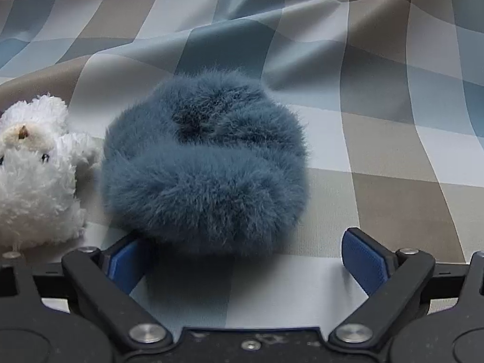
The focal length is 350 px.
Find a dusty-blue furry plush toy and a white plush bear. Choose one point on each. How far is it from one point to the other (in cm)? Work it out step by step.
Dusty-blue furry plush toy: pixel (205, 164), depth ≈ 13.1 cm
White plush bear: pixel (14, 194), depth ≈ 11.8 cm
Offset across the image ≈ 8.0 cm
Depth offset = 13.1 − 11.8 = 1.3 cm
Distance = √(offset across the image² + depth offset²) = √(8.0² + 1.3²) = 8.1 cm
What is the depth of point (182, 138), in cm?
15.4
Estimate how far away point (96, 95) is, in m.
0.214
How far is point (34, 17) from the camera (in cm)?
30.9
